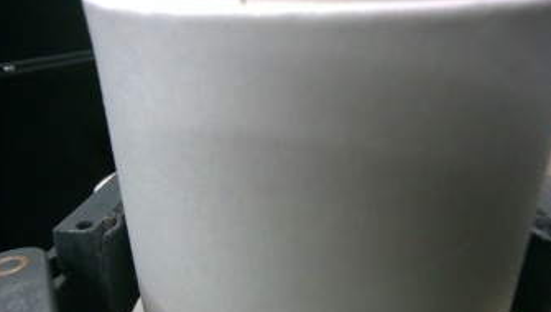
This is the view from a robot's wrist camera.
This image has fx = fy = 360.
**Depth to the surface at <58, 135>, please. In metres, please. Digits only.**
1.251

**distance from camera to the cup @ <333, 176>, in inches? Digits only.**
1.7

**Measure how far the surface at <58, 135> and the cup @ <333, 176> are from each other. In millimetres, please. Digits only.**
1432

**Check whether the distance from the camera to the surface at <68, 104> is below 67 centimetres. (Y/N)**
N

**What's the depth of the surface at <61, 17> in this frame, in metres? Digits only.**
1.193

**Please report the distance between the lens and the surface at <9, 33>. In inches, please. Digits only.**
42.8

